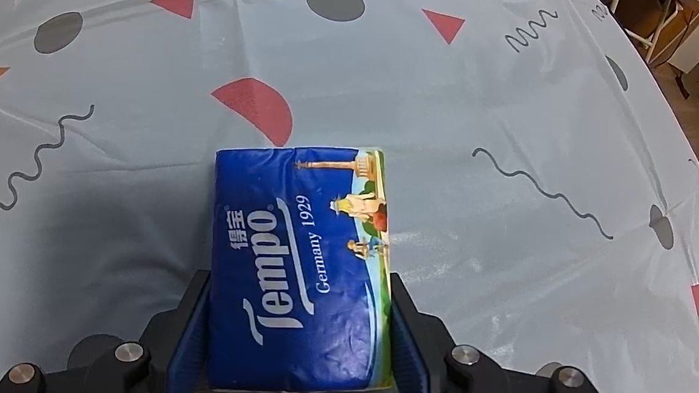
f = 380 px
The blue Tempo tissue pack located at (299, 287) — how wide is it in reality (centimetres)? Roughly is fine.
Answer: 5
